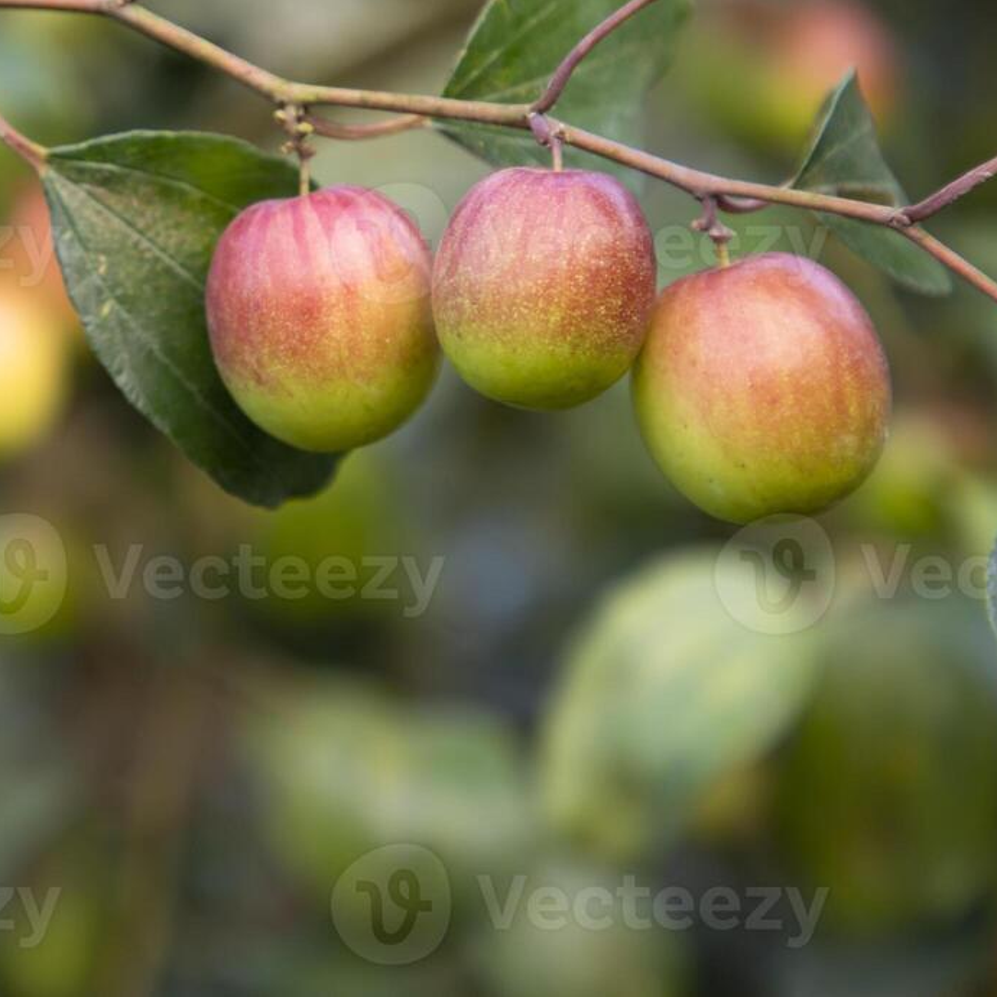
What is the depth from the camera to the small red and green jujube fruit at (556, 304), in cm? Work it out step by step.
Edge pixels: (544, 168), (544, 411)
Physical size across the view: about 2.5 cm
Size in pixels = 411 - 168 = 243 px
Focal length: about 6820 px
Depth = focal length * physical size / size in pixels = 6820 * 2.5 / 243 = 70.2 cm
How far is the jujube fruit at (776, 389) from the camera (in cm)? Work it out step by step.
Edge pixels: (764, 252), (764, 519)
Physical size across the view: about 2.8 cm
Size in pixels = 519 - 252 = 267 px
Depth = focal length * physical size / size in pixels = 6820 * 2.8 / 267 = 71.5 cm
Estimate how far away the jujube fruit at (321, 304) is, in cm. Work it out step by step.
Edge pixels: (331, 186), (331, 455)
Physical size across the view: about 2.9 cm
Size in pixels = 455 - 186 = 269 px
Depth = focal length * physical size / size in pixels = 6820 * 2.9 / 269 = 73.5 cm
